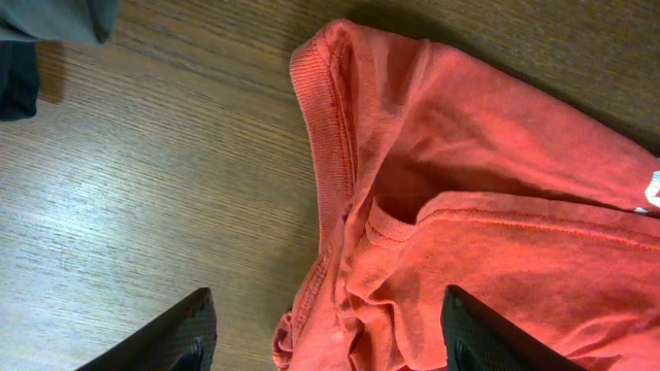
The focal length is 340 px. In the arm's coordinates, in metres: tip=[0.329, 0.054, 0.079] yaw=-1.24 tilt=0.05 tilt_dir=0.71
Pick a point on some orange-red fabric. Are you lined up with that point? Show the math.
Orange-red fabric: pixel (482, 187)
Spot straight below the gripper: (332, 193)
Gap right in the picture ≈ 0.075 m
Gap up in the picture ≈ 0.002 m
Picture right, in the arm's axes = (cos(yaw), sin(yaw)) = (cos(-1.24), sin(-1.24)) = (0.325, -0.946)
Picture up, in the arm's axes = (-sin(yaw), cos(yaw)) = (0.946, 0.325)
Move = gap right × picture right + gap up × picture up = 0.075 × (0.325, -0.946) + 0.002 × (0.946, 0.325) = (0.026, -0.070) m
Goal = tip + move = (0.329, 0.054) + (0.026, -0.070) = (0.355, -0.016) m
Length of the move = √(0.026² + (-0.070)²) = 0.075 m
Lined up (within 0.02 m)? 0.075 ≥ 0.02, so no
